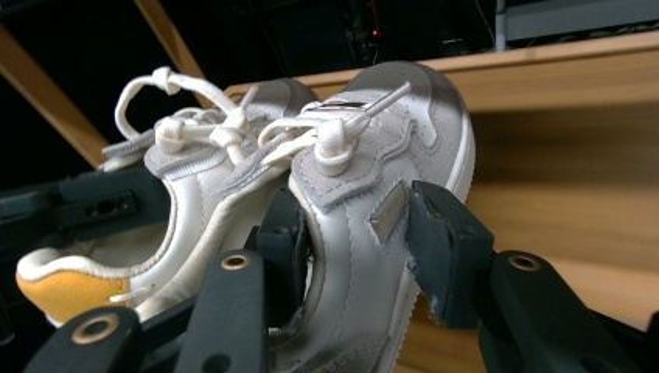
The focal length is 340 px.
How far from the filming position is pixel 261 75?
1.588 m

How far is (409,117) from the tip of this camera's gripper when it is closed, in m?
0.039

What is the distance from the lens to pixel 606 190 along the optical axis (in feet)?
0.516

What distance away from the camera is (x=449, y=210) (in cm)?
8.0

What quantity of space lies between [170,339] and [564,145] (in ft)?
0.685

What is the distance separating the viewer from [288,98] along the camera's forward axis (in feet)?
0.572

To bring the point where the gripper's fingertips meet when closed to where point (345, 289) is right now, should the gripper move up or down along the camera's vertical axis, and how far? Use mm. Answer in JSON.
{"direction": "down", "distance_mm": 19}

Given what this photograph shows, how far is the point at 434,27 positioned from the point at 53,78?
1.733 meters

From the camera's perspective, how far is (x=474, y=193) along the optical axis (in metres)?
0.181

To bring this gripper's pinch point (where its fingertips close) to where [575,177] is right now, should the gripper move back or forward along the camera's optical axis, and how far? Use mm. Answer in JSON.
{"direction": "forward", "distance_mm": 55}

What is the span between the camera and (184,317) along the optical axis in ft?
0.214

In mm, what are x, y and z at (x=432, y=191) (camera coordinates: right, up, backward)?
(28, -2, -91)

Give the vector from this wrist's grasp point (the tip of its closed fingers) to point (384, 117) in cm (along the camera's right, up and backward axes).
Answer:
(1.0, 3.0, -0.4)

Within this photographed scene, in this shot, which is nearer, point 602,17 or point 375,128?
point 375,128

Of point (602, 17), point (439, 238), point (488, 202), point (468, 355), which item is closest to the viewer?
point (439, 238)

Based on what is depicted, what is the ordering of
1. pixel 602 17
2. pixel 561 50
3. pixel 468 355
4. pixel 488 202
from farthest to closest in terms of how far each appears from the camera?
pixel 602 17 → pixel 468 355 → pixel 561 50 → pixel 488 202

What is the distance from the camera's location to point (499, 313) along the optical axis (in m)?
0.064

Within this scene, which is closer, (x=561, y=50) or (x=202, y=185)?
(x=202, y=185)

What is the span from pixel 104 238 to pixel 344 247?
0.088 meters

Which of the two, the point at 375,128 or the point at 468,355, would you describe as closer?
the point at 375,128

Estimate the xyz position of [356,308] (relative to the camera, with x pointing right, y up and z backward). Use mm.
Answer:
(7, -31, -85)

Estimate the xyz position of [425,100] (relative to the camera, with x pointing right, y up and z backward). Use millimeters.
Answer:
(38, 34, -133)

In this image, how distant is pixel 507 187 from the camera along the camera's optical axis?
17.7 cm

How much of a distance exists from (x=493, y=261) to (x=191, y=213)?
8.5cm

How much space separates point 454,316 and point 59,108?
0.331 meters

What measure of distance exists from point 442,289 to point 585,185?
0.444 ft

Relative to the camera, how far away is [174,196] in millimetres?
108
